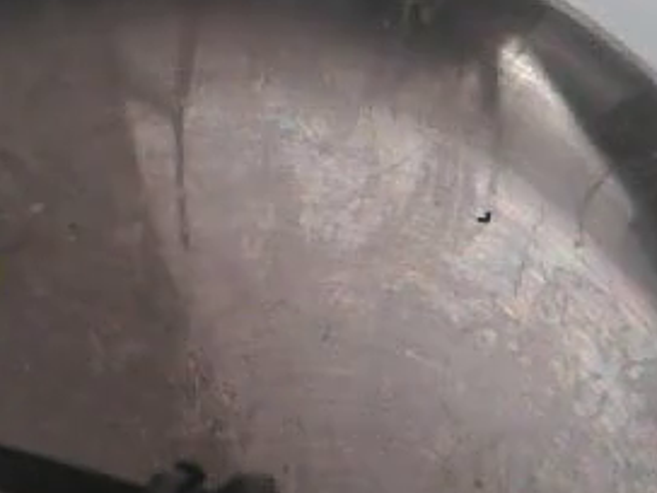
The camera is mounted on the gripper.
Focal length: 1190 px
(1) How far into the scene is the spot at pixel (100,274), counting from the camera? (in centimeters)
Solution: 15.7 cm
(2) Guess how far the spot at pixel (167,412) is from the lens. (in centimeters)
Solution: 15.8 cm
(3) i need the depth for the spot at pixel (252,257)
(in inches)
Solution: 6.7 in
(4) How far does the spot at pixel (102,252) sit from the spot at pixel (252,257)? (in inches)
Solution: 0.9 in
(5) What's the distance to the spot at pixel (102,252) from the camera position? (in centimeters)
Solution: 15.8 cm
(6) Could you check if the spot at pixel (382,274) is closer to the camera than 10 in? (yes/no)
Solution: yes
